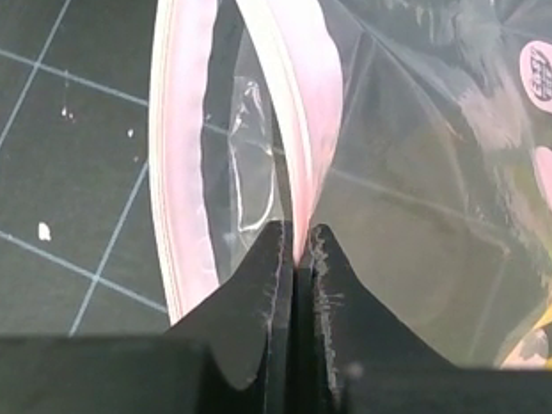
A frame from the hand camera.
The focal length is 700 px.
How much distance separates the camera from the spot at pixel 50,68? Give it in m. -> approximately 0.453 meters
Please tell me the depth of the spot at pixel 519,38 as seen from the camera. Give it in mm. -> approximately 374 millimeters
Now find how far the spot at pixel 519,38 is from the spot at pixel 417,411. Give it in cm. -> approximately 37.8 centimeters
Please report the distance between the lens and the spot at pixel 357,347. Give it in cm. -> approximately 8.5 centimeters
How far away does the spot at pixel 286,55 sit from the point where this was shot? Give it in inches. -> approximately 4.6 inches
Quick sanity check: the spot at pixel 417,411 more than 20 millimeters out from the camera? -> yes
